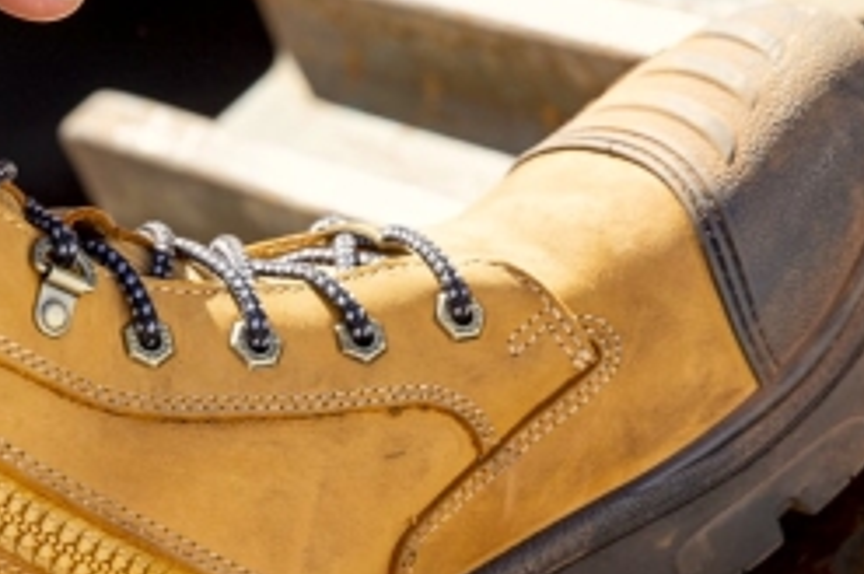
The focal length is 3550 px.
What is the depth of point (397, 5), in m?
0.98
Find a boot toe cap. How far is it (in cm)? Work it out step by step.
Location: (771, 155)
Opposite edges: (743, 15), (806, 341)
Size in pixels = √((806 − 743)² + (341 − 15)²) = 332 px
True size ≈ 7.5 cm
Distance = focal length × true size ÷ size in pixels = 3550 × 7.5 ÷ 332 = 80.2 cm
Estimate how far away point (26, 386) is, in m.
0.70
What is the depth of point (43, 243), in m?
0.71
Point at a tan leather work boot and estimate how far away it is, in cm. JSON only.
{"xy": [215, 509], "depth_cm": 73.7}
